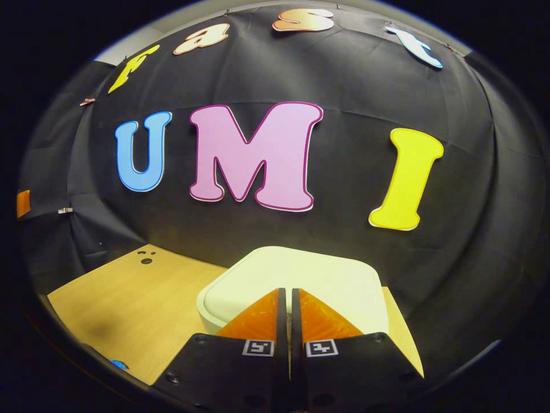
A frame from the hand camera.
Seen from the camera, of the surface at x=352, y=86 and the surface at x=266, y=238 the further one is the surface at x=266, y=238.
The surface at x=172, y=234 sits 0.62 m from the camera.
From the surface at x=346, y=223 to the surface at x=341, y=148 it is 0.21 m.
